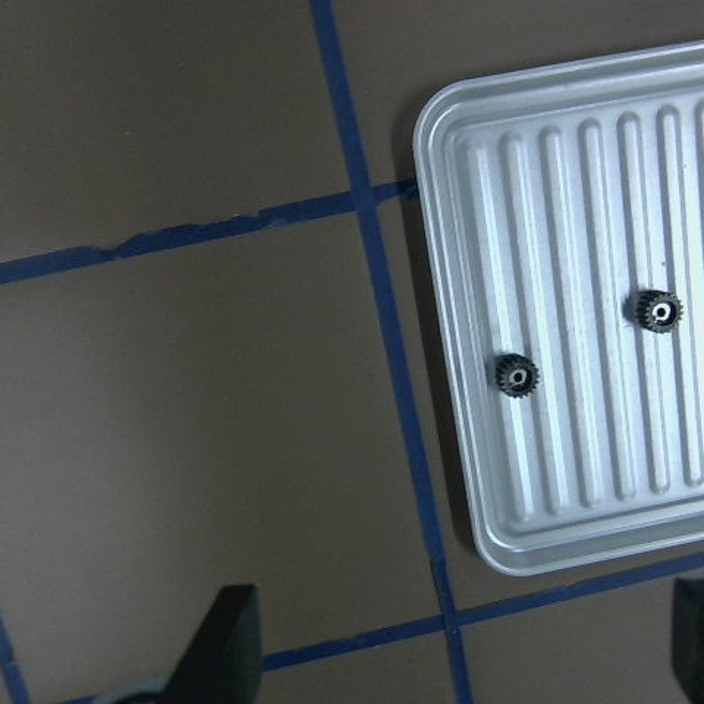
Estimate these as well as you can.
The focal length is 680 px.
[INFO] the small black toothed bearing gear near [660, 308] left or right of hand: right
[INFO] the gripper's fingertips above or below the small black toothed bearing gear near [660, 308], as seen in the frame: below
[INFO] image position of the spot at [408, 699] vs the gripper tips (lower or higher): lower
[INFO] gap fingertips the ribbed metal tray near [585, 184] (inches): 9.7
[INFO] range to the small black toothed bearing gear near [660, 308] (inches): 14.1
